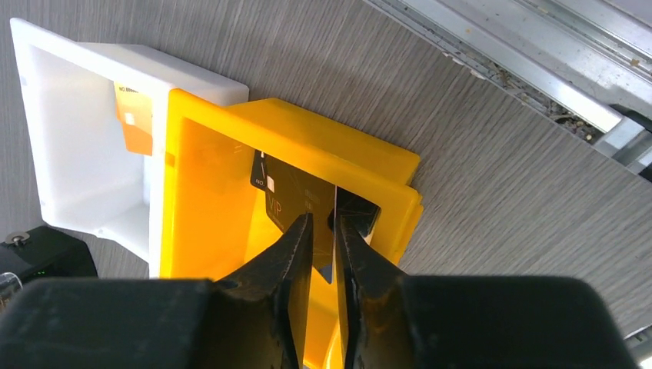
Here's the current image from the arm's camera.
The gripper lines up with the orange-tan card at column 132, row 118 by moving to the left.
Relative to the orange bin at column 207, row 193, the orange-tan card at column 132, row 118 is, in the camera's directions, 70 mm to the left, 53 mm up and 42 mm forward.
